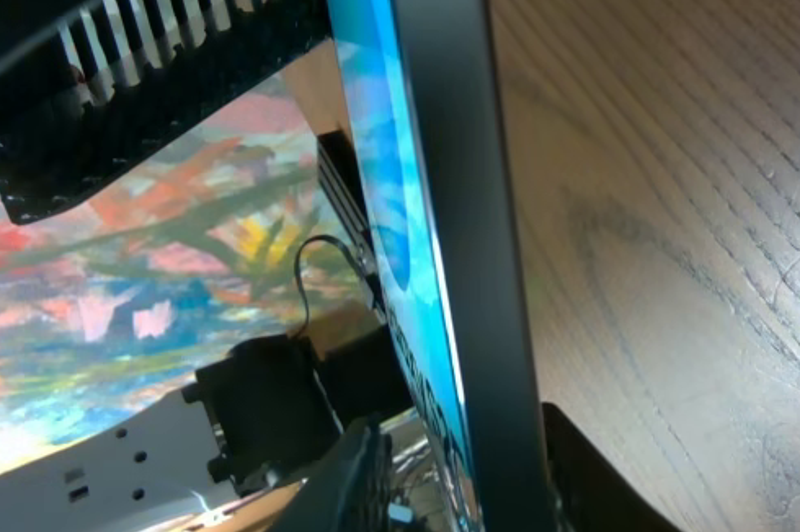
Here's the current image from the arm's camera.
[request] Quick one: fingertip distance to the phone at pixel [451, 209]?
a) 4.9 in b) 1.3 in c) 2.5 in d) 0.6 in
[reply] c) 2.5 in
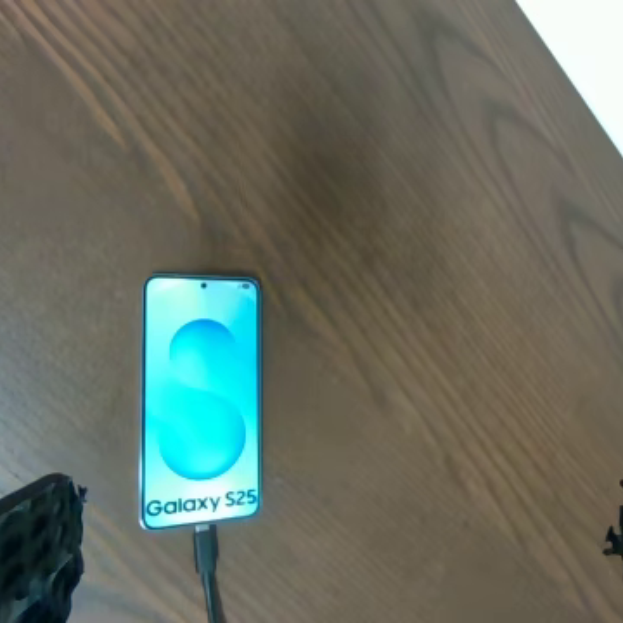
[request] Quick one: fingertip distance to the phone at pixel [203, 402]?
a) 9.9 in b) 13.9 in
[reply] a) 9.9 in
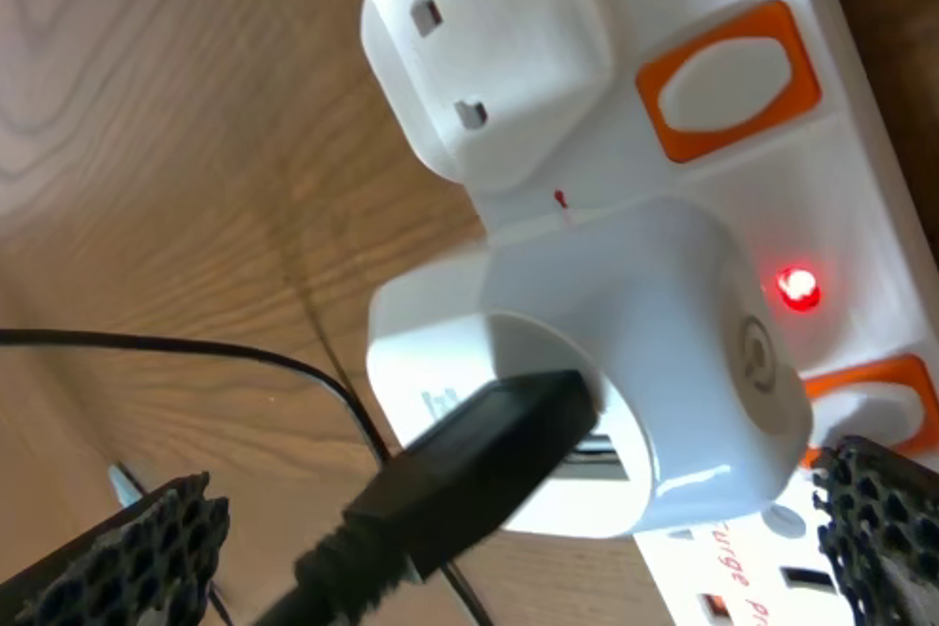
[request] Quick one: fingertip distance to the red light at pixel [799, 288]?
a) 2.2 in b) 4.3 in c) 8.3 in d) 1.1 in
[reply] a) 2.2 in
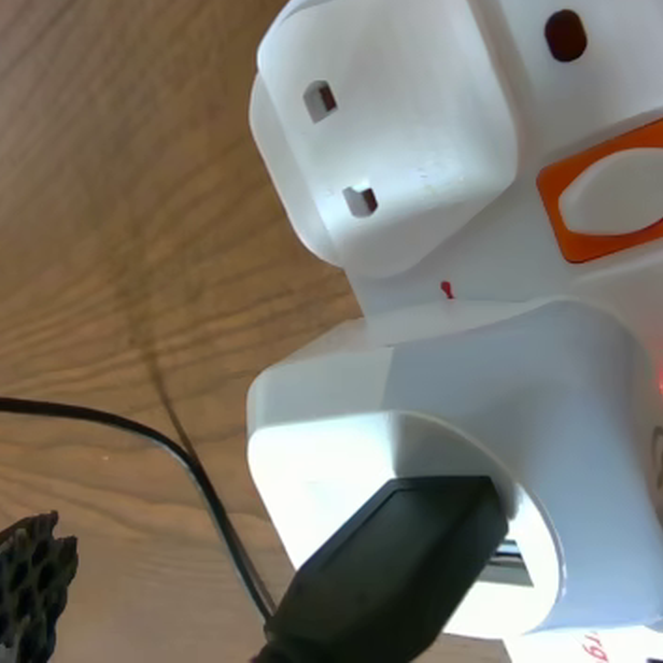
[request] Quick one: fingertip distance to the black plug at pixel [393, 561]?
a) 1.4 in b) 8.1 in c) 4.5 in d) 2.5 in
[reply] a) 1.4 in
